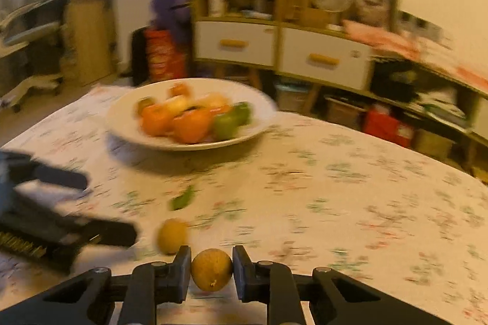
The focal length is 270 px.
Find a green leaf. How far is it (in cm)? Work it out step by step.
Location: (182, 200)
Edges: (170, 209), (194, 191)
Size in pixels = sqrt((194 - 170)^2 + (209 - 191)^2) = 30 px
Physical size: about 2.9 cm
Depth = focal length * physical size / size in pixels = 270 * 2.9 / 30 = 26.1 cm
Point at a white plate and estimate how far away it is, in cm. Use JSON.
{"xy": [121, 117], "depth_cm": 31.5}
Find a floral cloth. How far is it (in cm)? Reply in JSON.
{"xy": [311, 194], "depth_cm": 24.7}
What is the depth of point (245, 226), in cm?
21.7
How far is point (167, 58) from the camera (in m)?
1.248
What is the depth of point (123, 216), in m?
0.234
